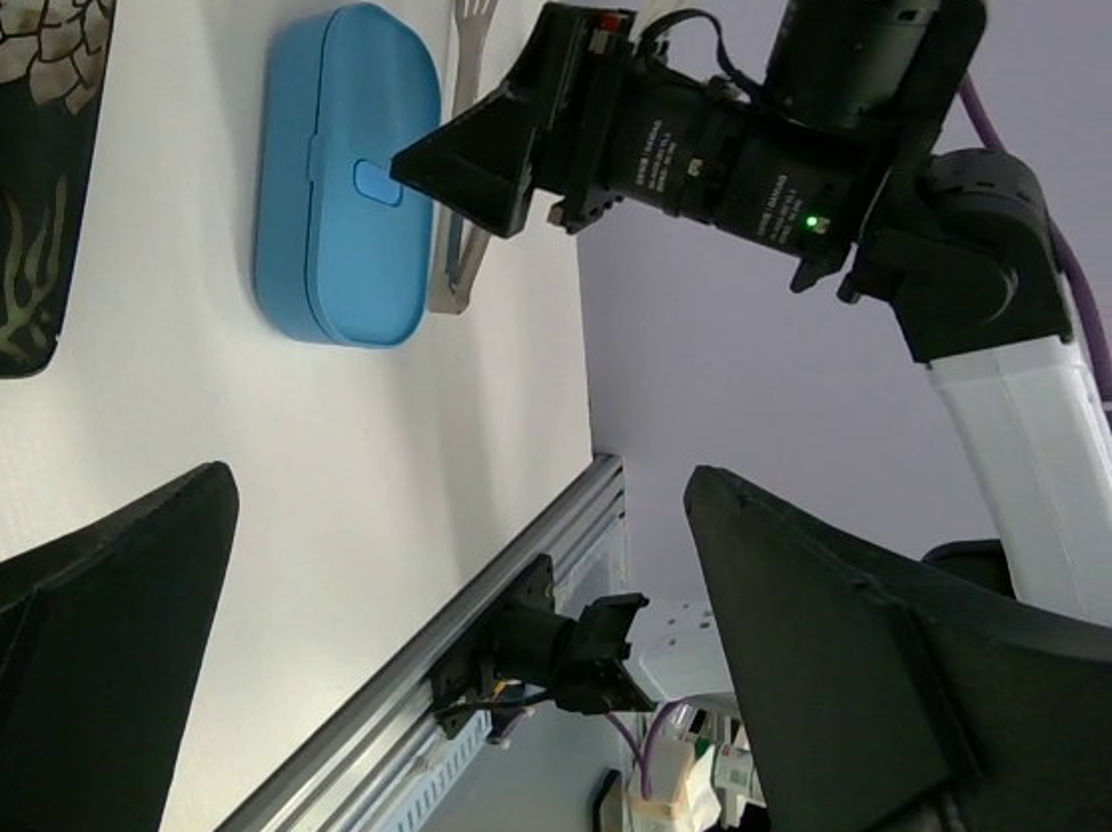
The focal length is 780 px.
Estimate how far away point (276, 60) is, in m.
0.418
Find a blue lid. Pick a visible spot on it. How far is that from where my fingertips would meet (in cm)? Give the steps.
Where the fingertips would meet: pixel (466, 481), depth ~ 14.9 cm
Blue lid: pixel (382, 94), depth ~ 44.0 cm
Ahead = object depth - fingertip depth = 44.0 - 14.9 = 29.1 cm
Right of the fingertips ~ -5.1 cm
Down from the fingertips ~ -18.1 cm
Distance = sqrt(ahead**2 + right**2 + down**2) = sqrt(29.1**2 + (-5.1)**2 + (-18.1)**2) = 34.6 cm
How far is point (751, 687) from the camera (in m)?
0.117
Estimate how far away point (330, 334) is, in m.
0.421
